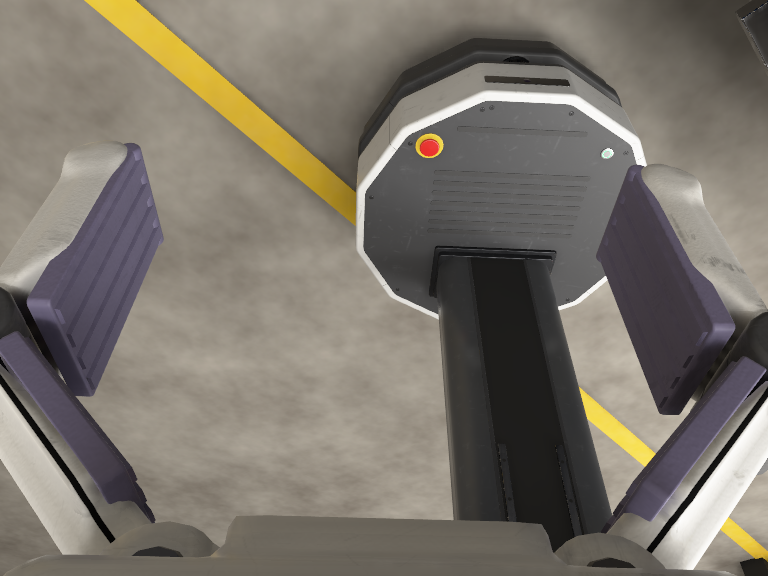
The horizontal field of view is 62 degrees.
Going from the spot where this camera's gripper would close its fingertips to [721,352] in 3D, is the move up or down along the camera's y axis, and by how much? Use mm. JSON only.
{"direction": "down", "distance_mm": 29}

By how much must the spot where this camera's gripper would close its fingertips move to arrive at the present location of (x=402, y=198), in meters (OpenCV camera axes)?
(0.034, -0.145, 1.029)

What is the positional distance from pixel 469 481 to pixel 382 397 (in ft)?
3.719

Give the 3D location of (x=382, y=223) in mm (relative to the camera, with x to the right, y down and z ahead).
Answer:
(-3, -122, 1206)

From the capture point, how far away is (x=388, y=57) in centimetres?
124.1

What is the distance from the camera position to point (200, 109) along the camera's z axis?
1.322m

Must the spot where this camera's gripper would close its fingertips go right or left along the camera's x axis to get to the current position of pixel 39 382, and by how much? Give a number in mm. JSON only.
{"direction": "left", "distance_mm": 45}

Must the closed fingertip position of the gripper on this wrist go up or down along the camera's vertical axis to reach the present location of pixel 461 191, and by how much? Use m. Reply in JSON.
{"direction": "up", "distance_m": 0.156}

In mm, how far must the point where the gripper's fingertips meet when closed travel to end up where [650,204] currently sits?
52

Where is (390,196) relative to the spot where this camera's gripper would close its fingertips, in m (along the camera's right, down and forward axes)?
(0.012, -0.148, 1.026)

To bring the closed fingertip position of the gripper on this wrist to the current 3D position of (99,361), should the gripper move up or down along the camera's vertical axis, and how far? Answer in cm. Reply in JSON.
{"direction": "down", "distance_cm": 3.1}

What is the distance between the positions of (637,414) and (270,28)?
1637 millimetres

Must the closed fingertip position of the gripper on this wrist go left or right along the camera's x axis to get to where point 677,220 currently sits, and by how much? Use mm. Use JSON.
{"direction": "right", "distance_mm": 52}

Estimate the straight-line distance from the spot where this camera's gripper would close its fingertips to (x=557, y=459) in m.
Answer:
0.875

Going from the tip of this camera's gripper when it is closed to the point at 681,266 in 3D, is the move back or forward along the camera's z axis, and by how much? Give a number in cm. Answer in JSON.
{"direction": "back", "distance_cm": 2.8}

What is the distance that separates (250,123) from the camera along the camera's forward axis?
1.337 m

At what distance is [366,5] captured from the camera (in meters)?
1.171

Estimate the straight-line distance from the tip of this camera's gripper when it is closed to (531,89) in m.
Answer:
0.972

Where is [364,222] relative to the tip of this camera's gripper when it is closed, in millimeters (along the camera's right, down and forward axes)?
(-37, -105, 1069)

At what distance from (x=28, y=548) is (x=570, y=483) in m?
2.837
